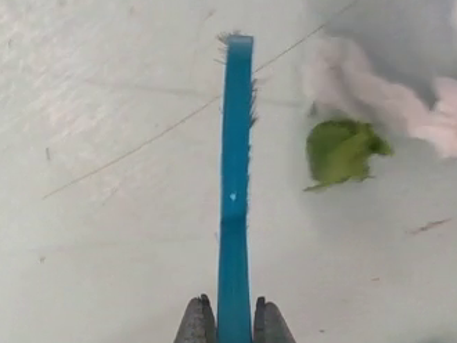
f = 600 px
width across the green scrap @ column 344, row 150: 1.5 inches
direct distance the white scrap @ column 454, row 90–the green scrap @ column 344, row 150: 2.2 inches
